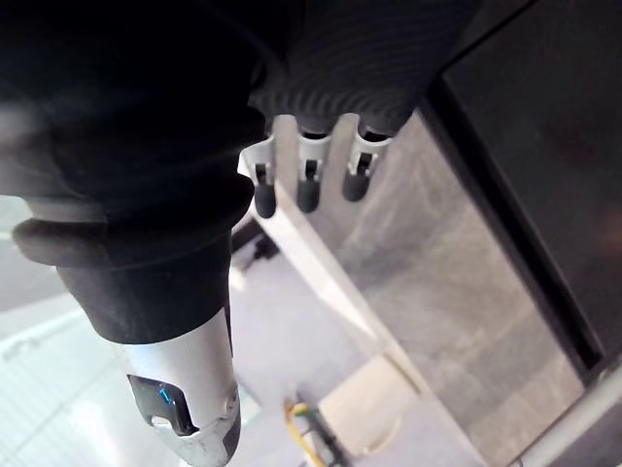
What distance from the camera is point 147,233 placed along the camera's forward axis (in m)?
0.054

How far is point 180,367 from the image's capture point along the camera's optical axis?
7.5cm

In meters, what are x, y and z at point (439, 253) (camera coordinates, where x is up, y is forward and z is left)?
(-0.012, 0.299, -0.140)

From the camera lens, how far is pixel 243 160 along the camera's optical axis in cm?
14.5

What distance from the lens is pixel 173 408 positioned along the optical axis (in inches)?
3.16

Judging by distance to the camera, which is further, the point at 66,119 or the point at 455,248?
the point at 455,248

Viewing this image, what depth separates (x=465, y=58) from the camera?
0.293 m

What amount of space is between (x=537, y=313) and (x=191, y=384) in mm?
374

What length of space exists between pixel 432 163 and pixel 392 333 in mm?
174

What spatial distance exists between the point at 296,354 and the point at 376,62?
30.23 inches

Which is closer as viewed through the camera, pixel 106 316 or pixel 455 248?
pixel 106 316

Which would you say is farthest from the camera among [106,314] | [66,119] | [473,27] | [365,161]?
[473,27]

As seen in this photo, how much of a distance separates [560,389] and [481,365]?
10.9 cm

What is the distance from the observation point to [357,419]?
1.299 feet

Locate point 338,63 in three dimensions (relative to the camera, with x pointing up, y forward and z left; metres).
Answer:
(0.042, 0.070, -0.009)

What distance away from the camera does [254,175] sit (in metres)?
0.153

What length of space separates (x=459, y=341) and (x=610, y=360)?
20.2cm

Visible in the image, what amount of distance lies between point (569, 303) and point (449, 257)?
0.155 m

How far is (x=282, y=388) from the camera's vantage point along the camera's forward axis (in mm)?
760

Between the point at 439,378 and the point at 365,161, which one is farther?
the point at 439,378

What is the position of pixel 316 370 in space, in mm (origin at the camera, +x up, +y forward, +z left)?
(-337, 770, -37)

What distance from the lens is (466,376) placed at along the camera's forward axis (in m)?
0.311

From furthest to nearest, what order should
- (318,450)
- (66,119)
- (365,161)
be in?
1. (318,450)
2. (365,161)
3. (66,119)
